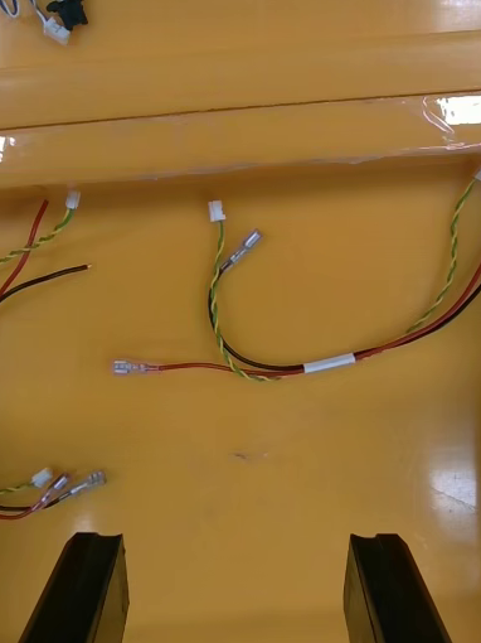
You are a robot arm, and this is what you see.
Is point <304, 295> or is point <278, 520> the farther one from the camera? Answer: Point <278, 520>.
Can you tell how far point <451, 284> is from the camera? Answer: Approximately 21.8 cm.
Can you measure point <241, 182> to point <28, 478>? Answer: Approximately 16.9 cm.
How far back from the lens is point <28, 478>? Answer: Approximately 23.6 cm.
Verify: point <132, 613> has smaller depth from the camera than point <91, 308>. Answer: No.
